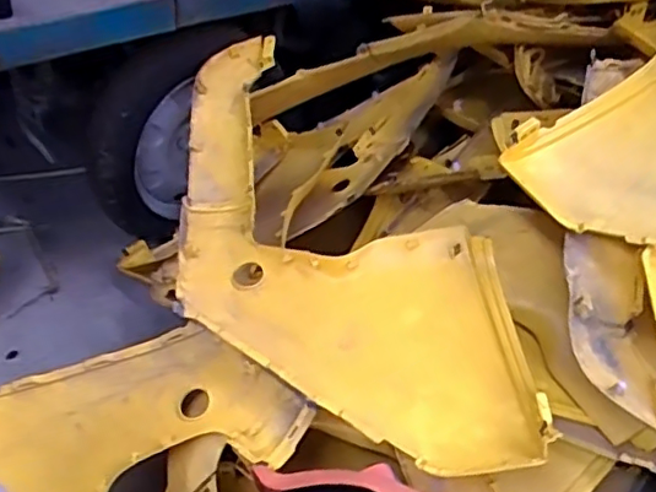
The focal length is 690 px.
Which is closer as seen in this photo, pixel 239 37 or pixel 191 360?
pixel 191 360

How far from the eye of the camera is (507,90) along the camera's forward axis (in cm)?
142.4

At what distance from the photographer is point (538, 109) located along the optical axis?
130.1 centimetres

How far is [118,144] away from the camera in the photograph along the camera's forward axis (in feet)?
4.014

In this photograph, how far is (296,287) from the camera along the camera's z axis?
3.193ft

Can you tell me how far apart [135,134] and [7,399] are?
1.658 ft

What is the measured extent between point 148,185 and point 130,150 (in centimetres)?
9.5

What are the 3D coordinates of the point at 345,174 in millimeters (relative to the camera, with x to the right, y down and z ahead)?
(34, -138, 1351)

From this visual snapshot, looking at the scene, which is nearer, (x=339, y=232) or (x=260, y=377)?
(x=260, y=377)

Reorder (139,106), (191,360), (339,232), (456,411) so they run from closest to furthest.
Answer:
1. (456,411)
2. (191,360)
3. (139,106)
4. (339,232)

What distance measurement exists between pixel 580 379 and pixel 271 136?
831 mm

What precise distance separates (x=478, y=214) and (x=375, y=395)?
0.331m

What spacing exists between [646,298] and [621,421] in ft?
0.569

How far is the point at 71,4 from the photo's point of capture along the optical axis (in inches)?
45.81

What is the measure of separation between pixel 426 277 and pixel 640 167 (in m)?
0.326

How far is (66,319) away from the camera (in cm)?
123.7

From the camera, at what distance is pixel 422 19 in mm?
1122

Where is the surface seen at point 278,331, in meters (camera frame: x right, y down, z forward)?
(-0.068, 0.119, 0.954)

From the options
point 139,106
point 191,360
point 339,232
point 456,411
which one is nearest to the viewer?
point 456,411

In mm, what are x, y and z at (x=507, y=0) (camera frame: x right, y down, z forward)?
(283, -387, 1102)

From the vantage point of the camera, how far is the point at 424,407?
864 millimetres

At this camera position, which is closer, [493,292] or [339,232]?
[493,292]

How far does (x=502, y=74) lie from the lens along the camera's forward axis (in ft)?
4.769
